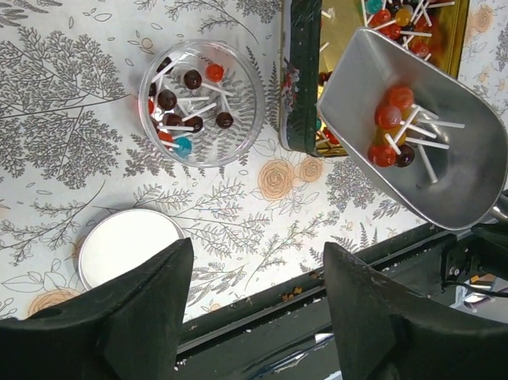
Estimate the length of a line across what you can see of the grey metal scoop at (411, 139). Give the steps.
True size: about 7.8 cm
Edge pixels: (381, 189), (450, 77)
Size in pixels = sqrt((450 - 381)^2 + (189 - 77)^2) = 132 px
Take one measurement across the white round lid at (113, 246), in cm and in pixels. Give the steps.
True size: about 7.7 cm
Edge pixels: (78, 268), (165, 216)
Size in pixels = sqrt((165 - 78)^2 + (268 - 216)^2) = 101 px
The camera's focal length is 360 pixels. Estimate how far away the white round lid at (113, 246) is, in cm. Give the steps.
Distance from the camera = focal length * true size / size in pixels = 360 * 7.7 / 101 = 27.4 cm
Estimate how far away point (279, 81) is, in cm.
31.9
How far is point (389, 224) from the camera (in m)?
0.44
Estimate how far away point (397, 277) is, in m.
0.47
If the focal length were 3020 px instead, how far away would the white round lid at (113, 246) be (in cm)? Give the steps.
Distance from the camera = focal length * true size / size in pixels = 3020 * 7.7 / 101 = 230.2 cm
